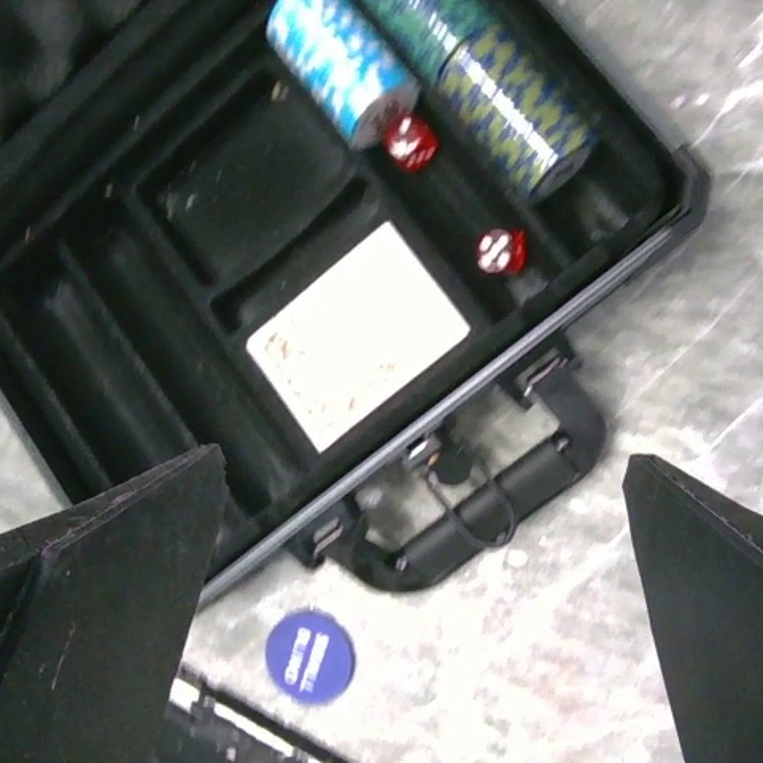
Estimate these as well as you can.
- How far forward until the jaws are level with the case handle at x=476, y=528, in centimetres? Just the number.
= 6.9
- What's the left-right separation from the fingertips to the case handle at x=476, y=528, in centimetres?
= right: 1.8
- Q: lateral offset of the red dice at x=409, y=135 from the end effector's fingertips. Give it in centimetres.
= left: 1.3
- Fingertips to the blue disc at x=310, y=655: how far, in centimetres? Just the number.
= 24.7
